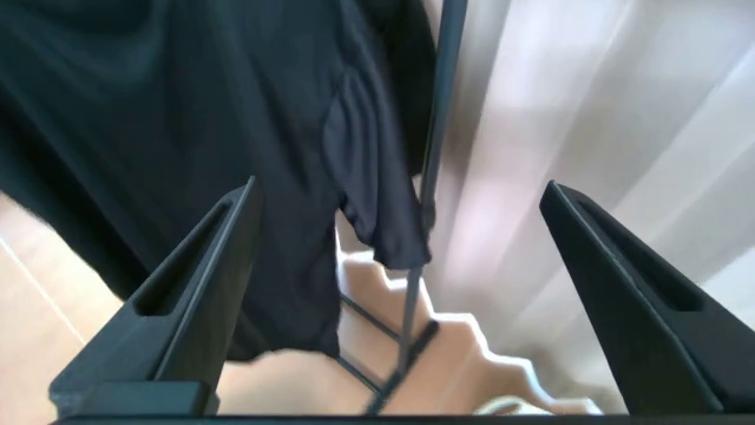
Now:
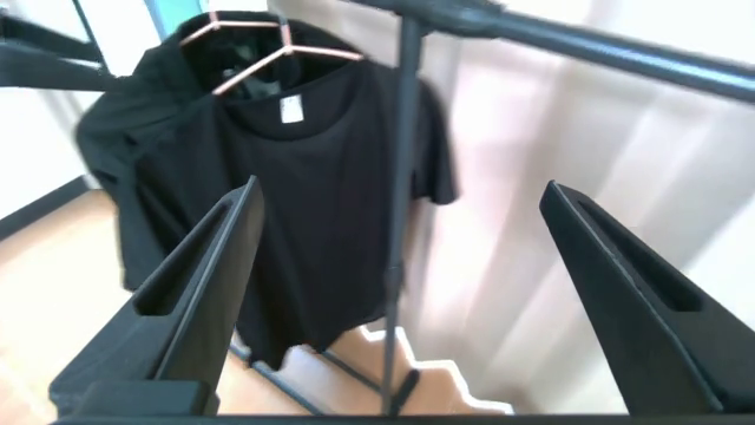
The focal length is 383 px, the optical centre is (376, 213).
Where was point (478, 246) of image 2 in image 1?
[515, 196]
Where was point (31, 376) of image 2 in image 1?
[65, 300]
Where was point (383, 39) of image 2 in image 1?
out of view
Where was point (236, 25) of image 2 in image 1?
out of view
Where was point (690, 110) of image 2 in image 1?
out of view
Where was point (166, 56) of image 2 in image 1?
out of view
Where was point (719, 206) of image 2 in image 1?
out of view
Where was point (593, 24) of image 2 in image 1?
out of view
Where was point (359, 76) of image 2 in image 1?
out of view
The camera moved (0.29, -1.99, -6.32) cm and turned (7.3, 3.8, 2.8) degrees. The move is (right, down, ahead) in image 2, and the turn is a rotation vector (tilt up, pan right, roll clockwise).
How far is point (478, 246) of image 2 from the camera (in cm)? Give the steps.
Same point in image 1: (515, 196)
Lens distortion: small
Without the rotation = (515, 196) rotated by (-7.3, -3.8, -2.8) degrees = (487, 239)
Parallax in x = 487 - 478 = 9 px, too small to triangulate
Estimated depth ~ 83.7 cm
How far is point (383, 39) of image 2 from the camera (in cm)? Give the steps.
Same point in image 1: out of view, so can't triangulate
Estimated depth ~ 61.6 cm
